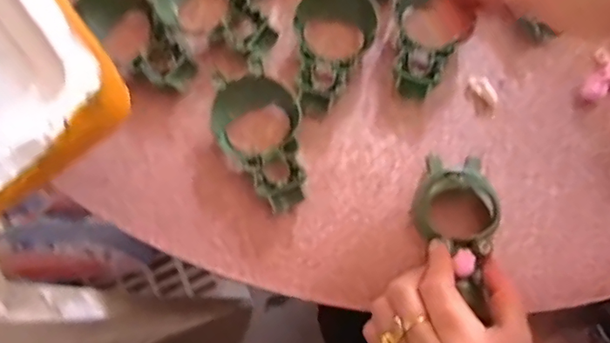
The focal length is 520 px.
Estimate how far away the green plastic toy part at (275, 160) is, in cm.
36.0
